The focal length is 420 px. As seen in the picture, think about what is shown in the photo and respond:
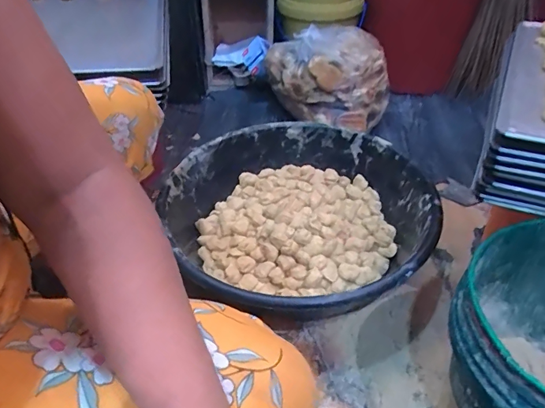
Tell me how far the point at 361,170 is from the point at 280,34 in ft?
2.470

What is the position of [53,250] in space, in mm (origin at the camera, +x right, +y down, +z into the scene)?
(-169, 36, 323)

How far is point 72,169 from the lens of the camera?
30.3 cm

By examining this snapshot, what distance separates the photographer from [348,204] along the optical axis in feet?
3.305

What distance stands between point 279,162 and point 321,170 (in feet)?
0.400

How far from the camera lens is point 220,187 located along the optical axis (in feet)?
3.511

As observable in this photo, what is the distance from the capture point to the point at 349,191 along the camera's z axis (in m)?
1.056

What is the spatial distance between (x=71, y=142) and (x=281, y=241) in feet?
1.997

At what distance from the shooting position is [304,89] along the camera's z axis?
1324 mm

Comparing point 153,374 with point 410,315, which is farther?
point 410,315

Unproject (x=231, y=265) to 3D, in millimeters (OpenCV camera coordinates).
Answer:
(-85, 128, 869)

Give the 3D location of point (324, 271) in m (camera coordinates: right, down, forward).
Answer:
(0.104, 0.136, 0.841)

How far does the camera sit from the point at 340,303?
0.666 meters

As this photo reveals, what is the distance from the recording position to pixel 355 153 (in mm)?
1083

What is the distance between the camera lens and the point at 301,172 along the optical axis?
3.626ft

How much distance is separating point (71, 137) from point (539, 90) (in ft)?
1.744

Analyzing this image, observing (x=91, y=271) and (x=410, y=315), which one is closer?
(x=91, y=271)

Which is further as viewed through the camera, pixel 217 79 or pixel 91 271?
pixel 217 79

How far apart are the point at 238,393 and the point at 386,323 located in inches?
21.03

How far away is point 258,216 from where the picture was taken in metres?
0.949

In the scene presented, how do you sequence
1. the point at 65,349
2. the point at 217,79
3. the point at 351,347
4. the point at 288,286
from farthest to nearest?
the point at 217,79 > the point at 288,286 > the point at 351,347 > the point at 65,349

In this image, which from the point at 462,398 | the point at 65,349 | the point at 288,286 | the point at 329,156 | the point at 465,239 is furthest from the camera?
the point at 329,156

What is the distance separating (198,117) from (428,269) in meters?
0.944
